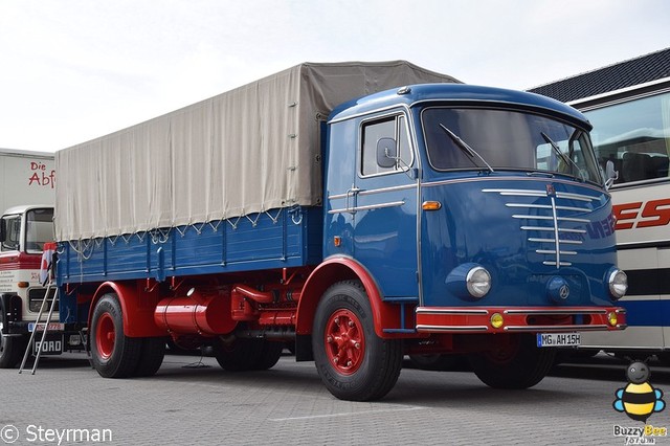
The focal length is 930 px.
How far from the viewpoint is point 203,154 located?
500 inches

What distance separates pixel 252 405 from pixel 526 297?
10.2ft

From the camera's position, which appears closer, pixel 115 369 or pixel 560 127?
pixel 560 127

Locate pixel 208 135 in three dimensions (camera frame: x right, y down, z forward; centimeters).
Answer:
(-170, -118, 1261)

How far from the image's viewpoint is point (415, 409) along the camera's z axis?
9.02 m

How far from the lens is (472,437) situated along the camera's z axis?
285 inches

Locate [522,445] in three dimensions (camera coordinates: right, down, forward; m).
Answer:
(1.37, 1.62, 6.80)

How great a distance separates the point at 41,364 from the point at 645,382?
1353 centimetres

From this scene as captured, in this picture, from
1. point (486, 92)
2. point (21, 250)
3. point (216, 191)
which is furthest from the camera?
point (21, 250)

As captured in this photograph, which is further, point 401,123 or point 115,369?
point 115,369

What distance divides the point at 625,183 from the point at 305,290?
459 centimetres

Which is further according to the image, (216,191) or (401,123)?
(216,191)

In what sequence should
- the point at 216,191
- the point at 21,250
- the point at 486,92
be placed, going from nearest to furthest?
the point at 486,92 < the point at 216,191 < the point at 21,250

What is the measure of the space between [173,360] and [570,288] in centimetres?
1148

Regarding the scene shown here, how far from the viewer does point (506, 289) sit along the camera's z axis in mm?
8805

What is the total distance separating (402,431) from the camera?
759 centimetres

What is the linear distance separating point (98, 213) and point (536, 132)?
7935 millimetres

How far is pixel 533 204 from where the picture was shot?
29.8ft

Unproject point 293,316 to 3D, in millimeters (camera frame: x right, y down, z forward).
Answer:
(-493, 1117, 11133)

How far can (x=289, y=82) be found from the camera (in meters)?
11.0

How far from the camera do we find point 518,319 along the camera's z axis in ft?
28.7

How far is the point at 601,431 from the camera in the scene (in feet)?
24.3

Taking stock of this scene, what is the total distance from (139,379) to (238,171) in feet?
12.8
